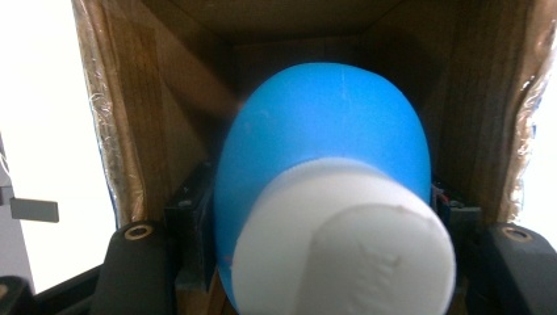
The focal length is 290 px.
### Give the depth of the spot at (510, 142) relative to the camera. Use millimeters. Digits only.
65

### For this image, is the camera closer to the spot at (47, 43) or not, when compared with the spot at (505, 61)?
No.

### What is the depth value of the spot at (28, 122)? Use millimeters. Digits only.
260

### Camera-to-spot at (36, 151) range? Use millimeters. Digits only.
267

### How far off is the spot at (135, 55) from whoever took this picture? Use millimeters. Digits only.
76

### How far is it from the spot at (539, 84) over to the spot at (510, 142)? Use millimeters. Digits only.
13

### So how far away from us is the spot at (539, 84) in this picture? Use millimeters. Digits only.
61

### What's the distance between the spot at (505, 61) and the spot at (36, 151)? Use millimeters. Digits only.
347

